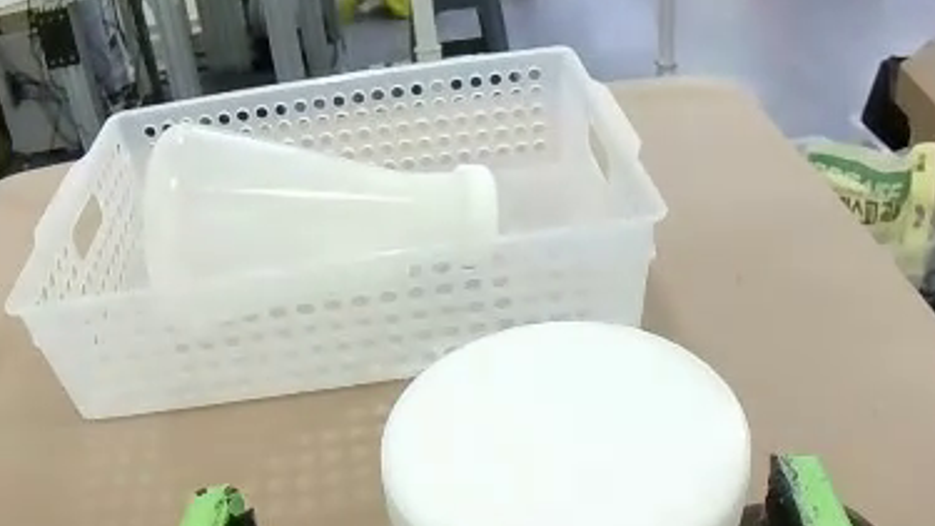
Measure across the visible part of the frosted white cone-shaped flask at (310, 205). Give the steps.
True size ≈ 16.8 cm
Edges: (145, 205), (497, 205)
Apparent size = 497 − 145 = 352 px
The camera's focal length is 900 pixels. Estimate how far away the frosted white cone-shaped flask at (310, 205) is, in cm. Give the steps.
Distance from the camera = focal length × true size / apparent size = 900 × 16.8 / 352 = 43.0 cm
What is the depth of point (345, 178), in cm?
43.1
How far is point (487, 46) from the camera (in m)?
2.671
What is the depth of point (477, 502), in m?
0.105
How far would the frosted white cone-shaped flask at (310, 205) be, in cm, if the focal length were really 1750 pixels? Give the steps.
Distance from the camera = focal length × true size / apparent size = 1750 × 16.8 / 352 = 83.5 cm
